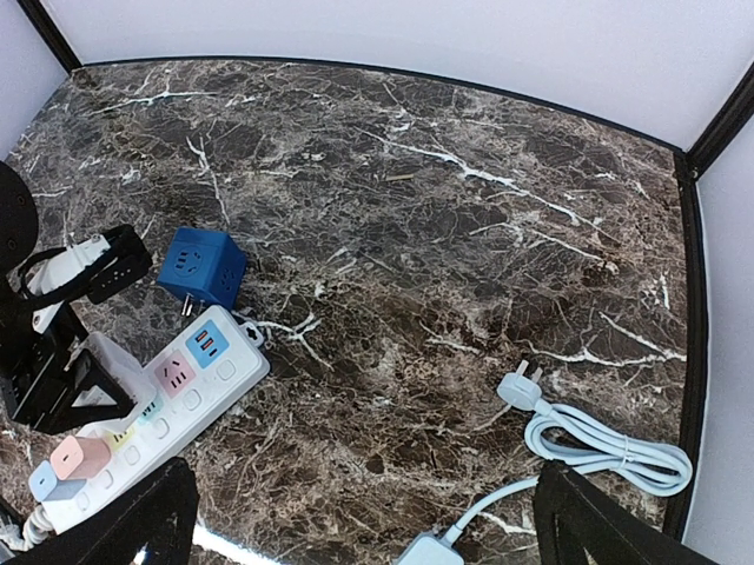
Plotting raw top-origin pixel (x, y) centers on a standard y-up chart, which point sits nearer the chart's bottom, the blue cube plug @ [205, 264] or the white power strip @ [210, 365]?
the blue cube plug

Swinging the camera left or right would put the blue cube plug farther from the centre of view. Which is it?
right

